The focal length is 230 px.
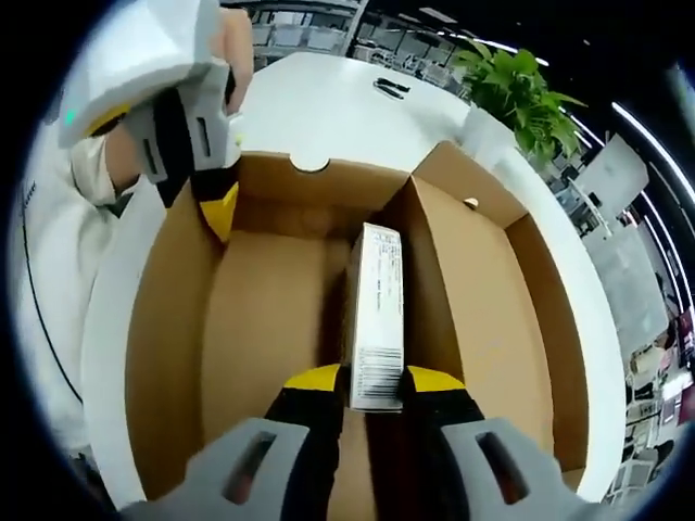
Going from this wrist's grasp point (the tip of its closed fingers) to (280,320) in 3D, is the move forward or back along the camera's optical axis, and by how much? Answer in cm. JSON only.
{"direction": "forward", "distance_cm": 3.9}

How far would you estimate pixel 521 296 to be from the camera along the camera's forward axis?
17.6 centimetres

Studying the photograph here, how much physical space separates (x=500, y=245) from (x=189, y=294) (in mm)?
265

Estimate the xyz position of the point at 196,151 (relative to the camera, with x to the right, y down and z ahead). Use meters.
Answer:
(-0.099, -0.066, 0.094)

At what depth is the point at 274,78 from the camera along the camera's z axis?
1.523 feet

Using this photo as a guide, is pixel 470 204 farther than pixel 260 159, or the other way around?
pixel 470 204

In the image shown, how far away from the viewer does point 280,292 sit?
17.8 centimetres

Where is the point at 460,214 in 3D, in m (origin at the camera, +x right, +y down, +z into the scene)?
(0.078, -0.041, 0.174)

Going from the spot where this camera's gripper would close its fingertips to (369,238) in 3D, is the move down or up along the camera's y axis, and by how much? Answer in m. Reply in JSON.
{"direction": "up", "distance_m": 0.073}

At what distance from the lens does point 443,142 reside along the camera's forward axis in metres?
0.143

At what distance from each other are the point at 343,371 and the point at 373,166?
0.134 m

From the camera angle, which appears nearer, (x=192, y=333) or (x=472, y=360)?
(x=472, y=360)

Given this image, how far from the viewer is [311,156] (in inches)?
11.36

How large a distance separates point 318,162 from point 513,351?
305 mm

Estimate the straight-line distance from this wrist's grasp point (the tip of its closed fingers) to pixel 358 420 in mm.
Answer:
66

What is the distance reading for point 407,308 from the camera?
0.142m

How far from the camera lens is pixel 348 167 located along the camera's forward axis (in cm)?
14.9

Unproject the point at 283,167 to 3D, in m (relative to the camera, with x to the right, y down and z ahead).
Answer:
(-0.057, -0.067, 0.141)

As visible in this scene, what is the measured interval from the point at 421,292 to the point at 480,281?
4.4cm

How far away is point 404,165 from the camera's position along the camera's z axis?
1.145ft

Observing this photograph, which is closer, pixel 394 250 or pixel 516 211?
pixel 394 250

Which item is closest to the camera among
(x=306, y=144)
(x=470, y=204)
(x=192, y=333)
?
(x=192, y=333)

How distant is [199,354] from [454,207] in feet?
0.757

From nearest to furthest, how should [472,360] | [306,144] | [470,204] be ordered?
[472,360], [470,204], [306,144]

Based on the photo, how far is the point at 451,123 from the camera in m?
0.633

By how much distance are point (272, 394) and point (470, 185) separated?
23.1 centimetres

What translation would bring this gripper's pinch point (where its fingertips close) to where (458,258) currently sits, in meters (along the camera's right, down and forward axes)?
(0.047, -0.059, 0.009)
